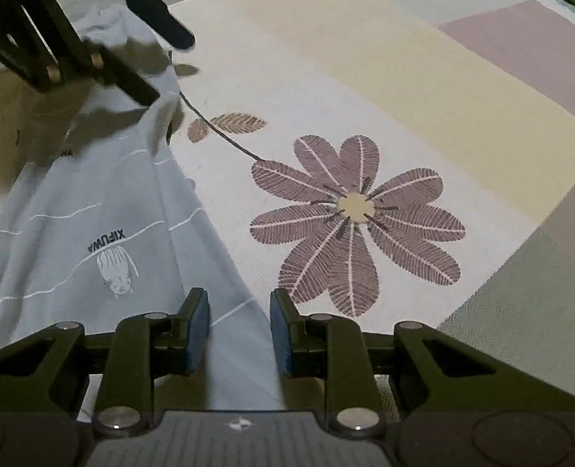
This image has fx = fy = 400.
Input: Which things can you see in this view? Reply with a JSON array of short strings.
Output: ["blue-grey fabric item", "patterned sheet with a printed flower", "black gripper at the bottom edge", "black gripper-like object at the top left"]
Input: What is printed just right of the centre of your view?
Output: a purple-brown flower
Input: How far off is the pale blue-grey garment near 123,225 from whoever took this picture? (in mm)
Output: approx. 164 millimeters
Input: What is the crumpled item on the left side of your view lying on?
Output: The crumpled blue-grey fabric is lying on a patterned sheet.
